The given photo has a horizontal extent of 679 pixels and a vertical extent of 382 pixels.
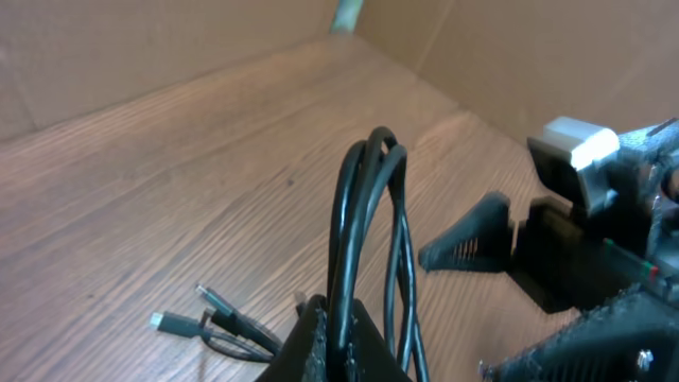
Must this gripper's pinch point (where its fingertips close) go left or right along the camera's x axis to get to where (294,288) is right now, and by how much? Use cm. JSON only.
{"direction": "left", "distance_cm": 5.8}

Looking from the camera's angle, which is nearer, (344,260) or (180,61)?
(344,260)

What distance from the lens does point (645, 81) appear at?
0.630 m

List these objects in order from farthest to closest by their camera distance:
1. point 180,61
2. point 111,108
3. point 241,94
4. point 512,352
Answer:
point 241,94 → point 180,61 → point 111,108 → point 512,352

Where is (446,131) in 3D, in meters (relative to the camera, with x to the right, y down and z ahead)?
(0.237, -0.136, 0.774)

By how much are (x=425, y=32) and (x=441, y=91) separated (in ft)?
0.486

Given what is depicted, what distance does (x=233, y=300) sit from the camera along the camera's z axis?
409 millimetres

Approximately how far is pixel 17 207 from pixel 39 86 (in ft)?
0.523

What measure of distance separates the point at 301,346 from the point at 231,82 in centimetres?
67.0

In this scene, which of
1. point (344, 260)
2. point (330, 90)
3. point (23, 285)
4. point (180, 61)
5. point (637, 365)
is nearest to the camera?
point (344, 260)

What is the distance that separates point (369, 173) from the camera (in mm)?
87

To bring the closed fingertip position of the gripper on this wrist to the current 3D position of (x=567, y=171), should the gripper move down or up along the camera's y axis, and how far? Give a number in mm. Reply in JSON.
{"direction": "up", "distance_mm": 45}

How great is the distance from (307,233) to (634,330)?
1.275 feet

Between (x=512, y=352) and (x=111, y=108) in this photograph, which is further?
(x=111, y=108)

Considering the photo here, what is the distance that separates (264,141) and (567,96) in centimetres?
62.8

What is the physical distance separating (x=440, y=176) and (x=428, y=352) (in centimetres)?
33.9

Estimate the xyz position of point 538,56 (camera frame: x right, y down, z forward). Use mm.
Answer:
(411, -280, 711)

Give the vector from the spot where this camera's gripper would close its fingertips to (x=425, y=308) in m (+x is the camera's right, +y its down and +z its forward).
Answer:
(0.120, 0.129, 0.384)

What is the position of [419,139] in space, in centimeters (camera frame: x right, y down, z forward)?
(16.6, -10.9, 72.4)

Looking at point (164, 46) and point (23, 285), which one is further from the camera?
point (164, 46)

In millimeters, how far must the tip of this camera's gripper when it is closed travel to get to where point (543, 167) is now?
173

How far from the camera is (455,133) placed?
2.559 feet

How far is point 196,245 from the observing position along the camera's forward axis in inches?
17.20

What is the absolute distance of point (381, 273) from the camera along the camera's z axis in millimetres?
493

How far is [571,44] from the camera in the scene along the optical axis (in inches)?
26.25

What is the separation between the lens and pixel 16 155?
0.439 metres

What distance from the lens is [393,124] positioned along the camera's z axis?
0.728m
